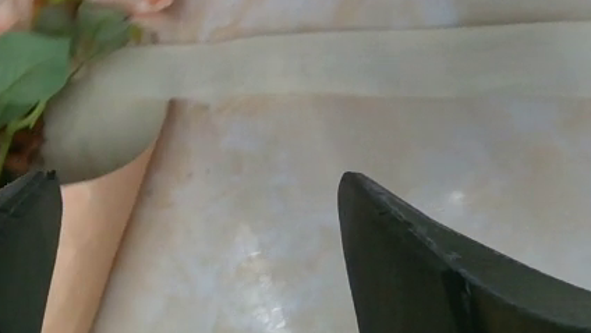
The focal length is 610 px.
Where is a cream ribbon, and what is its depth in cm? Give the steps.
Pixel: (556, 60)
Edge pixels: (441, 29), (441, 98)
Span in pixels = 98 - 29 = 69 px
Physical span ≈ 2.4 cm
Depth = focal length · physical span / span in pixels = 610 · 2.4 / 69 = 21.2 cm
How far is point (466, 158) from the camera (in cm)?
21.1
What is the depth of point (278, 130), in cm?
25.1
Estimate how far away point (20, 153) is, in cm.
29.8
